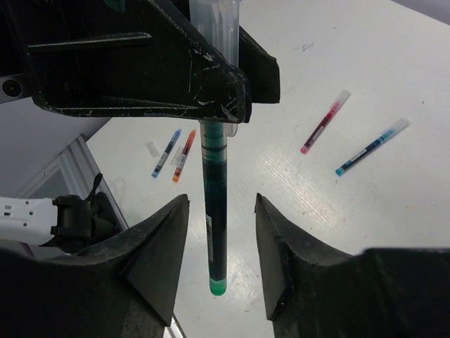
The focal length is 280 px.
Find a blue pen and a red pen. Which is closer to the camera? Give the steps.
Blue pen: at (402, 123), depth ≈ 45.2 cm
Red pen: at (342, 98), depth ≈ 50.4 cm
Depths: 45.2 < 50.4
Answer: blue pen
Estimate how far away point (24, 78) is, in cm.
10.6
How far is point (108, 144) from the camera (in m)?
0.675
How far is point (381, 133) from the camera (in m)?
0.458
